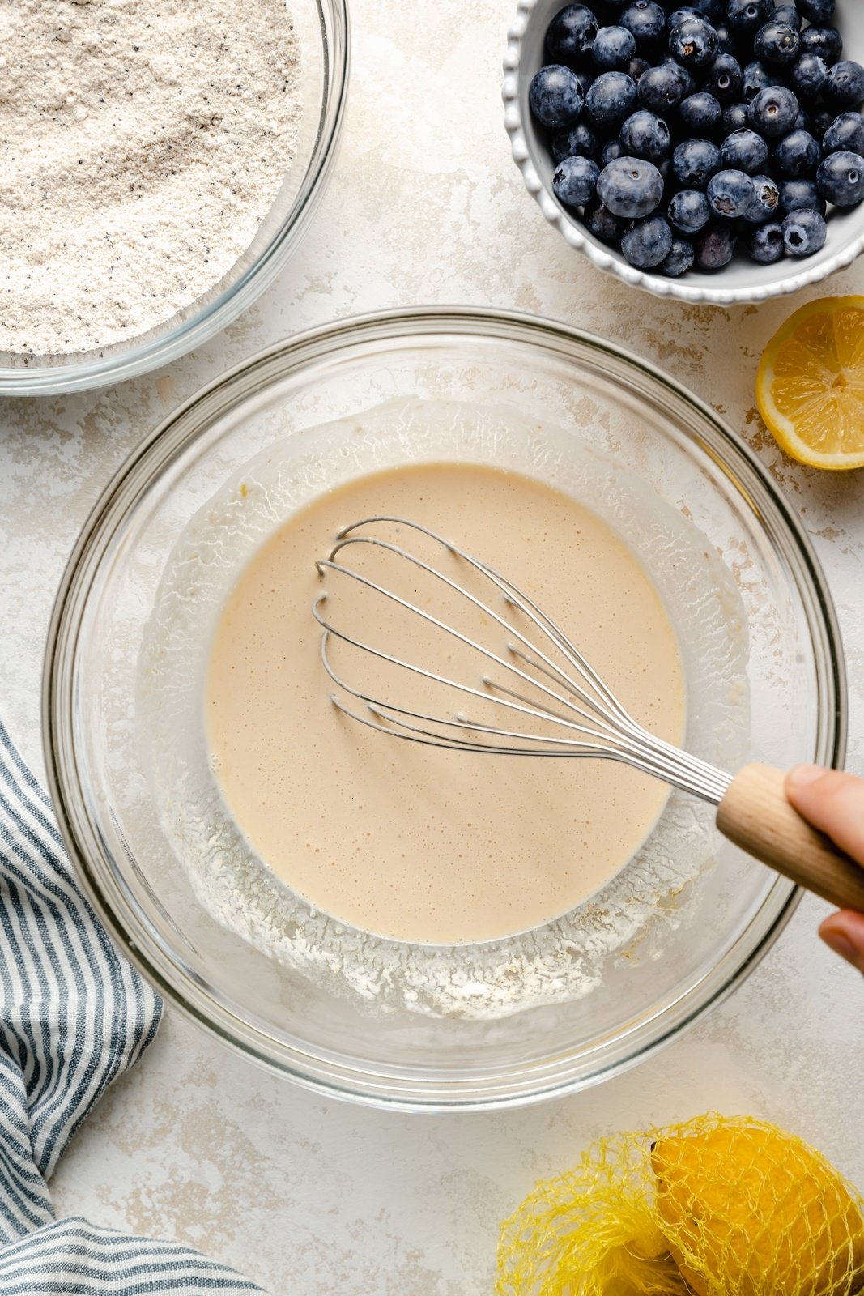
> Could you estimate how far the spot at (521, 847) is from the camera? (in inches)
roughly 20.4 inches
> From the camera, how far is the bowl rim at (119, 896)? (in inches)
roughly 19.7 inches
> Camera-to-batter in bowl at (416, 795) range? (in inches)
roughly 20.3 inches
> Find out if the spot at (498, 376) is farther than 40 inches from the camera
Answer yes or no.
no
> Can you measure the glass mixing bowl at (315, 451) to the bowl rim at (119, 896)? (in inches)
roughly 6.1 inches
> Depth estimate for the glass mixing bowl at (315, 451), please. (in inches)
roughly 20.5 inches
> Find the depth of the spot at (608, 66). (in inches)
roughly 19.1 inches
